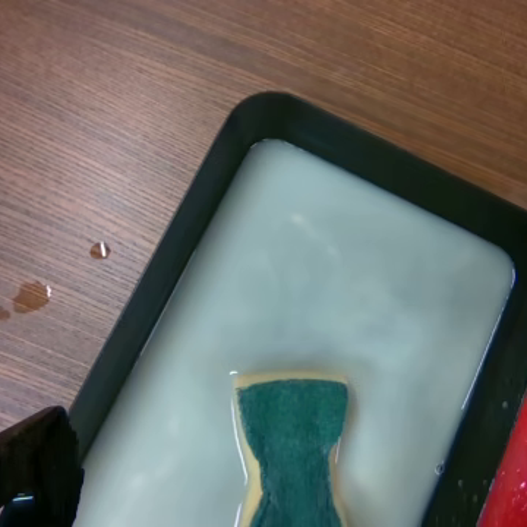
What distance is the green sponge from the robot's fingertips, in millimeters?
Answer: ~128 mm.
